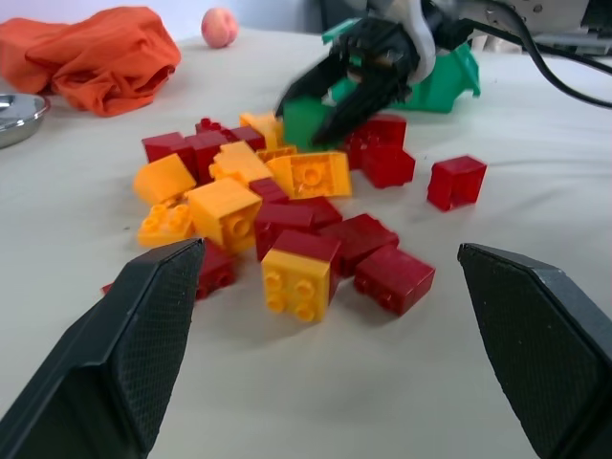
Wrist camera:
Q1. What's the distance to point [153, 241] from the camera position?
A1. 22.9 cm

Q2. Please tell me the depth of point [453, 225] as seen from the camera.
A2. 26.2 cm

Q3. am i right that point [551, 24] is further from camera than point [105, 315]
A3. yep

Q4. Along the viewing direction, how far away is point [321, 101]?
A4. 31.5 cm

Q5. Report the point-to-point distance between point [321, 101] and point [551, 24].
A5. 17.0 cm

